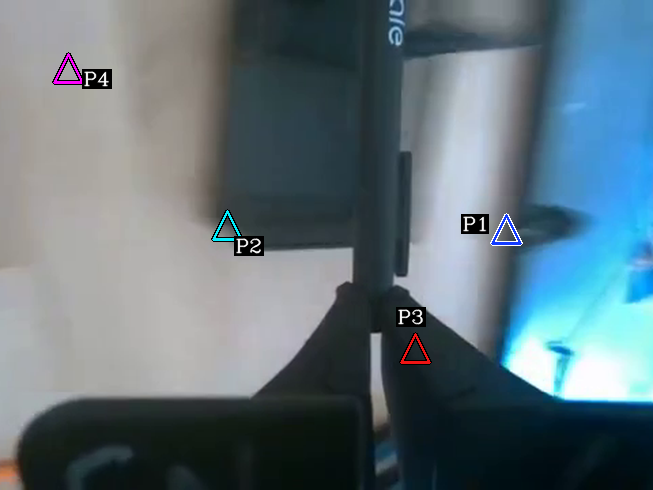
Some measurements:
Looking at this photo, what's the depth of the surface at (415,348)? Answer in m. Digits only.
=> 0.076
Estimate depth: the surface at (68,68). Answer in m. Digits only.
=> 0.186
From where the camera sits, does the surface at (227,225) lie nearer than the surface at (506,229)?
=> yep
